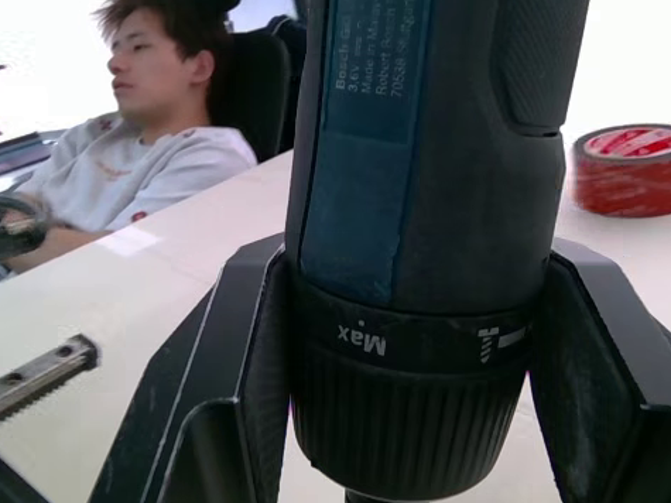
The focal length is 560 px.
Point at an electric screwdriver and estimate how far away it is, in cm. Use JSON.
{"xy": [451, 0], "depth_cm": 6.0}
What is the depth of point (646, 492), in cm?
6.0
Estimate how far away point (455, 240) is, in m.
0.068
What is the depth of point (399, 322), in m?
0.071
